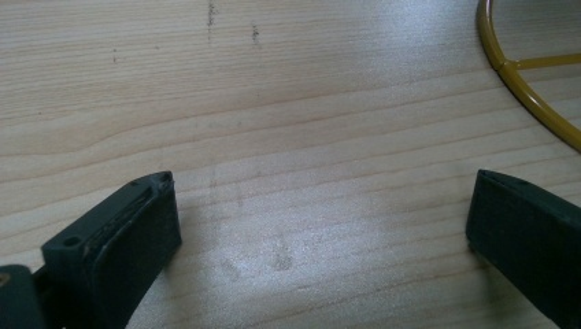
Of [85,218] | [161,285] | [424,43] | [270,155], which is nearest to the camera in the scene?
[85,218]

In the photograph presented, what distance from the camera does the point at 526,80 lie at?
126 millimetres

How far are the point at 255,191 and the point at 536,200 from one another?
78 mm

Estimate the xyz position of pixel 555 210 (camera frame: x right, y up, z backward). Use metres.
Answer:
(0.055, -0.009, -0.061)

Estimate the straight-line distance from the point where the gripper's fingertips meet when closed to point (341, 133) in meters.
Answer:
0.02

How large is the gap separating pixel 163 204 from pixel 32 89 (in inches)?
4.09

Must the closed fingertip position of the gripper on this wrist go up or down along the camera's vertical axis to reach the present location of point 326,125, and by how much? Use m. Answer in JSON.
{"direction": "up", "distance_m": 0.023}

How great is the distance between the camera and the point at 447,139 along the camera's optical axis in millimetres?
114

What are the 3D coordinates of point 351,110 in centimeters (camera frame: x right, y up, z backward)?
(2.5, 2.2, -12.1)

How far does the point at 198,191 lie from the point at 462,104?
0.11 meters

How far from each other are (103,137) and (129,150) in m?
0.01

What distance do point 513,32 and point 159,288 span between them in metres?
0.18

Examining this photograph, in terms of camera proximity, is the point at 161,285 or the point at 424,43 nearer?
the point at 161,285

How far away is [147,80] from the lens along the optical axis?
130 mm

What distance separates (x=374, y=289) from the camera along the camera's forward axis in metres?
0.09

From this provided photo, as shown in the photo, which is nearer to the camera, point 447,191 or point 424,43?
point 447,191

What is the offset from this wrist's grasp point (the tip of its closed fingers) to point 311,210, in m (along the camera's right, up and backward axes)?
(-0.002, -0.008, 0.012)

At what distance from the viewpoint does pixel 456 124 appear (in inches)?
4.60

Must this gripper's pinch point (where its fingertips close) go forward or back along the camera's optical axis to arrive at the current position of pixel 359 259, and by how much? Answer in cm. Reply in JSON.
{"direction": "back", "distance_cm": 1.9}

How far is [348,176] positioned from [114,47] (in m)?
0.12

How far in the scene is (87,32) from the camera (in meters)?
0.14

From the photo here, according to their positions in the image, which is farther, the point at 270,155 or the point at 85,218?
the point at 270,155

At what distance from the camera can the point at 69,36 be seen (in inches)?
5.62

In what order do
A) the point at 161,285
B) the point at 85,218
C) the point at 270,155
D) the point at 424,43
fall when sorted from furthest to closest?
the point at 424,43
the point at 270,155
the point at 161,285
the point at 85,218

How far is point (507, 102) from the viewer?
0.12m

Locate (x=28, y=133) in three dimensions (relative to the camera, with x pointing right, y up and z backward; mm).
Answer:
(-105, 12, -118)

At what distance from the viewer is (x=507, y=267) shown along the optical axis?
0.07m
